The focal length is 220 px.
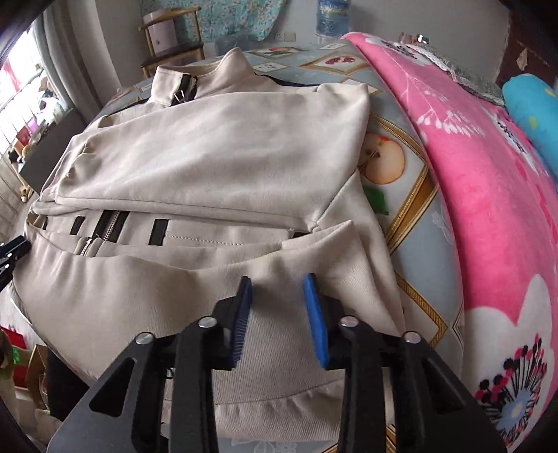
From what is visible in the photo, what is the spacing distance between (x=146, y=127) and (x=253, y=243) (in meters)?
0.233

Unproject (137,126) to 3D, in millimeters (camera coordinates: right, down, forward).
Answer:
(-194, -146, 229)

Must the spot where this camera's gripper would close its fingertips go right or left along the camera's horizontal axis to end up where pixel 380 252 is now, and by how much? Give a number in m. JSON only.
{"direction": "right", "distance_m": 0.065}

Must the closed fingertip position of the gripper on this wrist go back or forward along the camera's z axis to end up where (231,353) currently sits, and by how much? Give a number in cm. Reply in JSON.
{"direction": "back", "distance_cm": 6.3}

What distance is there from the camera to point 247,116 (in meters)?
0.204

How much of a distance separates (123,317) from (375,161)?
231mm

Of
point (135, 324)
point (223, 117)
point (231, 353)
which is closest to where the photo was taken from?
point (231, 353)

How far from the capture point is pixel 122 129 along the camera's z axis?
9.05 inches

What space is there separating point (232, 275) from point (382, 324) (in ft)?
0.298

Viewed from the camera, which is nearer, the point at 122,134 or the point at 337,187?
the point at 337,187

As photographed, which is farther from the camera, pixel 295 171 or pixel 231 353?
pixel 295 171

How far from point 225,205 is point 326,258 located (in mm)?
79

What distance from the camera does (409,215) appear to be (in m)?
0.144

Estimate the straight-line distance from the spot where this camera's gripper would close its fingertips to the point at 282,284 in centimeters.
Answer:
1.4

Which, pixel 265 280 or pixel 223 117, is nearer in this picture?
pixel 265 280

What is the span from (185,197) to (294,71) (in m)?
0.343

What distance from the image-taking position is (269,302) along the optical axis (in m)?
0.114

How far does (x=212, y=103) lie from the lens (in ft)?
0.714

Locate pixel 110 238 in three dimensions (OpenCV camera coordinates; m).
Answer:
(-0.152, 0.007, 0.154)

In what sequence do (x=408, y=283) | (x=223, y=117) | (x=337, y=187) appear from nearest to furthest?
(x=408, y=283)
(x=337, y=187)
(x=223, y=117)

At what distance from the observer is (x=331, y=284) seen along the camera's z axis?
11.6cm

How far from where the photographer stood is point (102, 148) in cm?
22.3

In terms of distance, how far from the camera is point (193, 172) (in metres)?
0.158

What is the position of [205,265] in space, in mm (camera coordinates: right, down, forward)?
(-47, 23, 136)

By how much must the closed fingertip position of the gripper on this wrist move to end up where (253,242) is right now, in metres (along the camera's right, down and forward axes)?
(-0.017, -0.028, 0.016)

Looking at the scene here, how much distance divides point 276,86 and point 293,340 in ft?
1.065

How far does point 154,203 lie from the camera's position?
0.513ft
